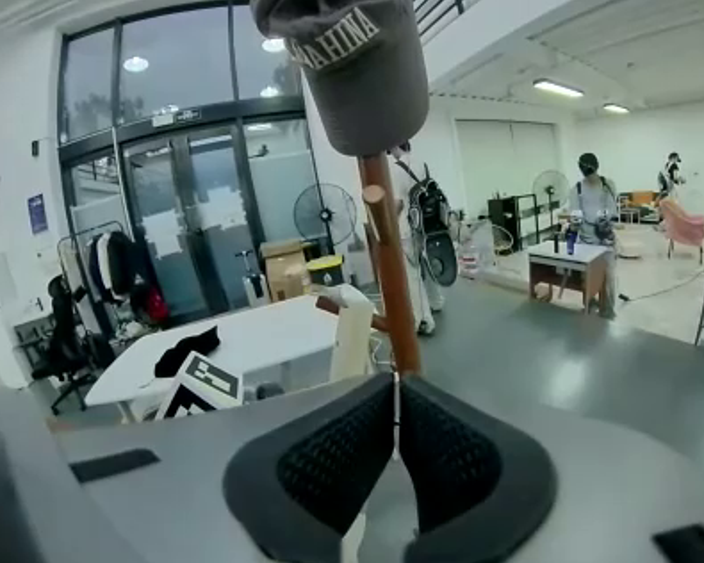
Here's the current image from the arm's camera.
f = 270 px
Please report how much more distance separates the camera from the spot at <204, 56> than from the spot at <439, 11>. [m] -> 0.73 meters
How far from the camera would you say the spot at <464, 250> is (m)? -> 3.47 meters
Could you tell me how far apart the spot at <439, 11> and the spot at <159, 196> really are (m)? -> 3.96 meters
Could you estimate how far the spot at <321, 173> is from the camera (m)? -> 3.22 meters
Is the camera more than 6 meters away from the spot at <170, 275>? -> no
